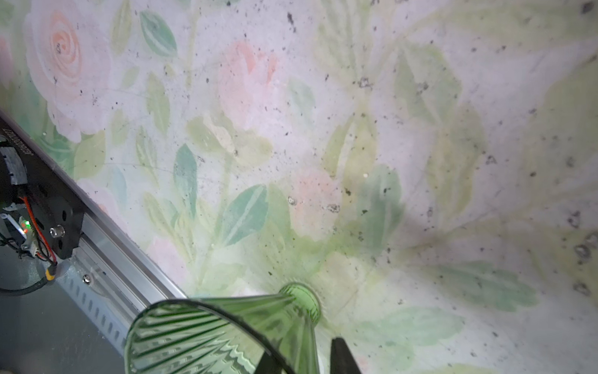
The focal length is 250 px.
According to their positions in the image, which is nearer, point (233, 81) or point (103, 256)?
point (233, 81)

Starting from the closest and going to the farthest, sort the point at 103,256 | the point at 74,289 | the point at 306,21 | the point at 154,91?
the point at 306,21 → the point at 154,91 → the point at 103,256 → the point at 74,289

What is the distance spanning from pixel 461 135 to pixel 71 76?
28.5 cm

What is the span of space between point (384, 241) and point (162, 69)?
6.95 inches

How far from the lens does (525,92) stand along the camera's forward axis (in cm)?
10.1

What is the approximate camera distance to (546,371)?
108mm

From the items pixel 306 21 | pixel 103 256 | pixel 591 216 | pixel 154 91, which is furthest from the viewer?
pixel 103 256

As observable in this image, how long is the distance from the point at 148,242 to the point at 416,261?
0.678ft

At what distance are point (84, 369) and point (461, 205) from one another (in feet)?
1.433

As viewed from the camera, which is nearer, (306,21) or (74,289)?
(306,21)

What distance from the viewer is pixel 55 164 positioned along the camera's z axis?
249mm

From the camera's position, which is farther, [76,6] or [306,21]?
[76,6]

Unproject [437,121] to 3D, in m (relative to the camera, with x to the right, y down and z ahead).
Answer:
(0.064, -0.027, 0.115)

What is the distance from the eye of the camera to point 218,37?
0.512ft

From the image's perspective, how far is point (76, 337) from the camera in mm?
290

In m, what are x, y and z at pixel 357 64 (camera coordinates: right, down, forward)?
(0.029, -0.055, 0.126)

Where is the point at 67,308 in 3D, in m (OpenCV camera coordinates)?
(-0.269, 0.133, 0.287)

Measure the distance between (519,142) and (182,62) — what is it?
0.618 feet

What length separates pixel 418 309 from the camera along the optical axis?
0.128 meters

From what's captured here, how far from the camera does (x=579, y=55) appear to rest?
0.094m

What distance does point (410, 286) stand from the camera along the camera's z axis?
5.05 inches

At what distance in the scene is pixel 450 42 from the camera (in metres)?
0.110

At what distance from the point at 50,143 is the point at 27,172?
3.8 centimetres
